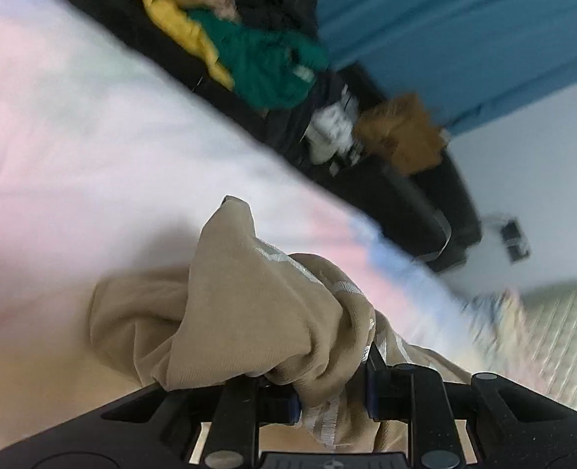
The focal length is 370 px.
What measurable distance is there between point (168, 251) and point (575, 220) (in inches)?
55.72

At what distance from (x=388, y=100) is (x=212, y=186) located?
1.205 metres

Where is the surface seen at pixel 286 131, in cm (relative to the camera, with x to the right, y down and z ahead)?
(-0.9, -28.8, 101.3)

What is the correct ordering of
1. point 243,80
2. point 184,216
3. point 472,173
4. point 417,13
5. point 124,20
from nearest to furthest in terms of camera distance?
point 184,216 → point 124,20 → point 243,80 → point 417,13 → point 472,173

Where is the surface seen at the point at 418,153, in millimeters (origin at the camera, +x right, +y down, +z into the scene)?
(514, -336, 1400)

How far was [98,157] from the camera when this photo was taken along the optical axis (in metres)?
0.278

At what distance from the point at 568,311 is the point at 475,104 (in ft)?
3.618

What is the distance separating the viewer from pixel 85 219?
0.824 ft

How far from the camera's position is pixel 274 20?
93.0 centimetres

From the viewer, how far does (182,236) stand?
1.046 ft

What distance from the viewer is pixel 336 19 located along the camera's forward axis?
1.238 meters

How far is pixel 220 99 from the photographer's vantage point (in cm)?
85.8

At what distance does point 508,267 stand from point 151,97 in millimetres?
1331

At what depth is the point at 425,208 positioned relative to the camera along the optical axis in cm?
111.6

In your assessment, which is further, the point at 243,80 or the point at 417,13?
the point at 417,13

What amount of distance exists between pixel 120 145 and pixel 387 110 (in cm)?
122.6

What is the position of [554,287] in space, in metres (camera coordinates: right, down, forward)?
(0.911, 0.167, 1.021)

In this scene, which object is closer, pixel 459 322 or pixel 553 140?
pixel 459 322

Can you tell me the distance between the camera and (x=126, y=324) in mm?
170

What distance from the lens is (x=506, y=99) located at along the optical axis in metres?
1.472

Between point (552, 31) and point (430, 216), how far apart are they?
113.0 cm

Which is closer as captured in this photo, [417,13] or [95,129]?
[95,129]

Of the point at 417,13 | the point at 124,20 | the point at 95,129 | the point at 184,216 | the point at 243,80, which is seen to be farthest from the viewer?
the point at 417,13
